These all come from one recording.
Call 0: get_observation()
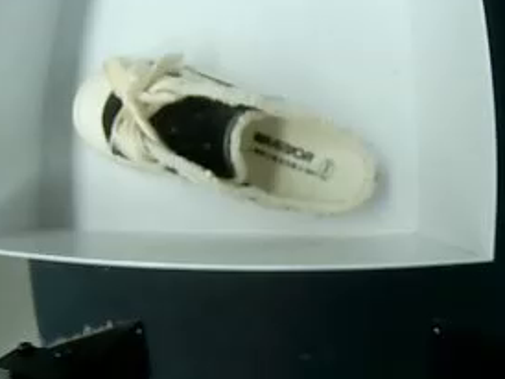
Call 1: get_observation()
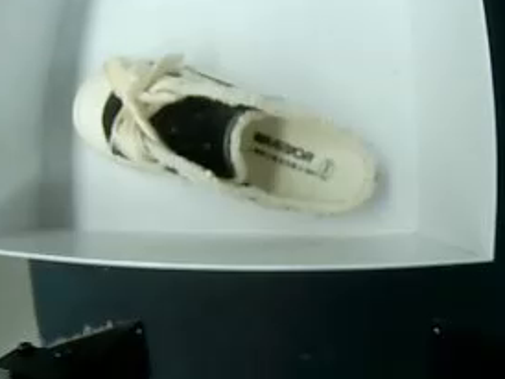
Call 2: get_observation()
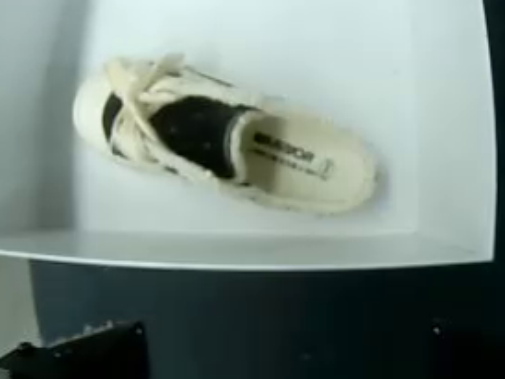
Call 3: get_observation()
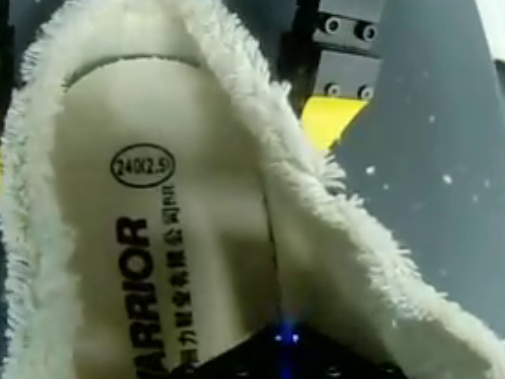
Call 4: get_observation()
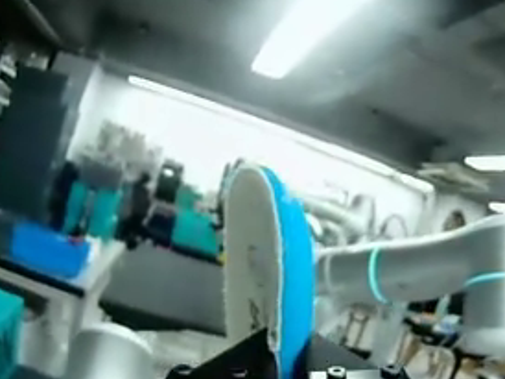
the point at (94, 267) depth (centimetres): 163.6
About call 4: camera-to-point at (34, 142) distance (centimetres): 175.4
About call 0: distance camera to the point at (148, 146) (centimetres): 26.5
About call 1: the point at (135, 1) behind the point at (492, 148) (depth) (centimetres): 15.8
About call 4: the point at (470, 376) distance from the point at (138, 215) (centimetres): 309.9
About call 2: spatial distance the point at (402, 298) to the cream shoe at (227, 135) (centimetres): 22.0
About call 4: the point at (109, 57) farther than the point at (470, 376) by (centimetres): 265.8
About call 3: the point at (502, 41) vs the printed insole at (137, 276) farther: point at (502, 41)
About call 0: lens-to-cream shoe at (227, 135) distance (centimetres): 26.5
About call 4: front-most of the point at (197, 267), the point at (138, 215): point at (197, 267)
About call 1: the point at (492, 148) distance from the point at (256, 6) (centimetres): 25.1
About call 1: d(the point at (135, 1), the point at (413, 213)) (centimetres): 34.2
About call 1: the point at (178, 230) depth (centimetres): 34.7
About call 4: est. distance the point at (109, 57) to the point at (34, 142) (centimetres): 306.3
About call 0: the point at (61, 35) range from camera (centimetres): 35.8
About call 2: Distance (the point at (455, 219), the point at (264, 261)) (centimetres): 14.1
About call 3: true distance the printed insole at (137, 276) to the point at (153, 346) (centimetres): 1.9
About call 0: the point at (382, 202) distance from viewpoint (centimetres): 33.4
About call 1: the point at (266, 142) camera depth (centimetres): 31.6
